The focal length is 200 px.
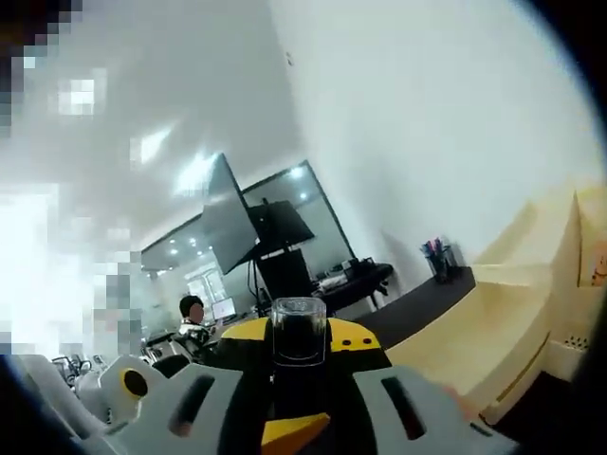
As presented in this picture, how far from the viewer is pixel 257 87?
141.2 cm

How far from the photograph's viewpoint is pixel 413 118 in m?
0.455

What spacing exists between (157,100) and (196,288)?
267.3 cm

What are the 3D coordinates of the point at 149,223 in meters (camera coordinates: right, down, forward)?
(-2.245, -0.062, 2.377)

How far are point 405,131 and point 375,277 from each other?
3.182 ft

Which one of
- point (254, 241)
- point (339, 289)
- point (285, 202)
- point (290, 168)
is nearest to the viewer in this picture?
point (254, 241)

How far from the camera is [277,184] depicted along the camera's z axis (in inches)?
108.63

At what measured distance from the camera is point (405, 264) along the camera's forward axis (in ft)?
3.322

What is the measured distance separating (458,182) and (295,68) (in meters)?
1.380

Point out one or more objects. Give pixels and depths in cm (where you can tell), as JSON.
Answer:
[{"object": "stand", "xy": [275, 227], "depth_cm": 120.0}, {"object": "pen cup", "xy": [438, 258], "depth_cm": 51.9}, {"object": "seated person", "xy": [193, 311]}]

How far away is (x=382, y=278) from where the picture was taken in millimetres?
1250

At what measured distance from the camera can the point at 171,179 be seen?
1.935 meters

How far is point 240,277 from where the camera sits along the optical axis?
265.1cm

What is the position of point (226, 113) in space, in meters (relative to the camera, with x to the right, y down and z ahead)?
(-0.679, -1.041, 1.535)

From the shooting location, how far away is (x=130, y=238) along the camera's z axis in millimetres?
2412

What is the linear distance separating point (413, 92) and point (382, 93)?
6.37 inches

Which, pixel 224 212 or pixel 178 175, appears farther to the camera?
pixel 178 175

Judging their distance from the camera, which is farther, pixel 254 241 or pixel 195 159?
pixel 195 159
